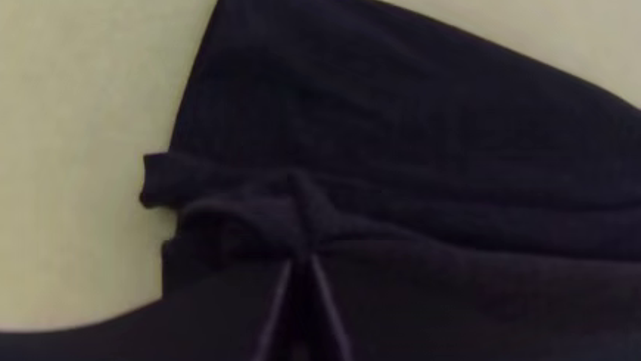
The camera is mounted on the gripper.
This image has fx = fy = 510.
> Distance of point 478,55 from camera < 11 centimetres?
no
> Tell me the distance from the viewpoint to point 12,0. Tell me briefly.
Depth: 20.6 centimetres.
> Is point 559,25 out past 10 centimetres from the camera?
yes
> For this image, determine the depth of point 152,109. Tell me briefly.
Estimated at 21.7 centimetres.
